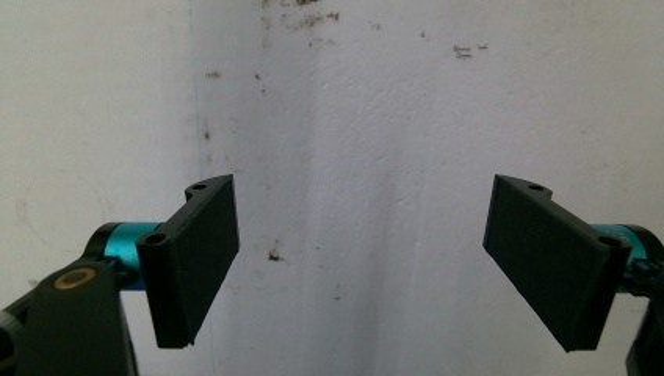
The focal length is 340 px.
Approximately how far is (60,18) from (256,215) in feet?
0.478

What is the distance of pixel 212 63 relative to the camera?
17.5 cm

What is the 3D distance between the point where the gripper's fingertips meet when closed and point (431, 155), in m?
0.077

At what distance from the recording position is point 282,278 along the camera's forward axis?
0.636ft

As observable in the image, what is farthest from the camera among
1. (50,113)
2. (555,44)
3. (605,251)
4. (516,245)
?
(50,113)

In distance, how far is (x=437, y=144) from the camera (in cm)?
17.3

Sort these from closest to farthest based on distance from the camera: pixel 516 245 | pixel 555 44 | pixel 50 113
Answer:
pixel 516 245 → pixel 555 44 → pixel 50 113

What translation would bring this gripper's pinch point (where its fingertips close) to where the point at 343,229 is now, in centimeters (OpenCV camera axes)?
(-0.3, 1.5, 7.2)

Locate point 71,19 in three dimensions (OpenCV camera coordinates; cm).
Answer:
(-13.7, -8.9, 17.7)

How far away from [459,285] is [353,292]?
0.059 m

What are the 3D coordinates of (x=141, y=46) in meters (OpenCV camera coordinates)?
(-0.100, -0.074, 0.177)

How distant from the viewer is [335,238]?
7.36 inches

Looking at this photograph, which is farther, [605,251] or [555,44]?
[555,44]

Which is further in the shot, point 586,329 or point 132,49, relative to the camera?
point 132,49

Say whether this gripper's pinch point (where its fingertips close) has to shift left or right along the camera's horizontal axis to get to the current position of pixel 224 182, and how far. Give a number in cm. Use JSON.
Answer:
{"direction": "left", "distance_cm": 4.2}

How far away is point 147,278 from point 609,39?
0.684 ft

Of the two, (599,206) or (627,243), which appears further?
(599,206)

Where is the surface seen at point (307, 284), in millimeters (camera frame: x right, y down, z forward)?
(-14, 55, 193)

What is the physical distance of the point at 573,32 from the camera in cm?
15.8

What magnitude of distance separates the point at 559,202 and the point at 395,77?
106 millimetres

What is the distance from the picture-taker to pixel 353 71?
0.170m

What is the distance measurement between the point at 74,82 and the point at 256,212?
0.121 metres

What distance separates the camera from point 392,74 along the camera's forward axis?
0.554ft

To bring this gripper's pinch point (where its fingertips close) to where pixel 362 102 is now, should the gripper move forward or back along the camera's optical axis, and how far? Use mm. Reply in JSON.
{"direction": "forward", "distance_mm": 59}

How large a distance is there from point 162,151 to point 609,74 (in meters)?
0.230

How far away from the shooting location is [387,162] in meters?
0.177

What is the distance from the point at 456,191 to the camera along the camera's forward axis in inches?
6.96
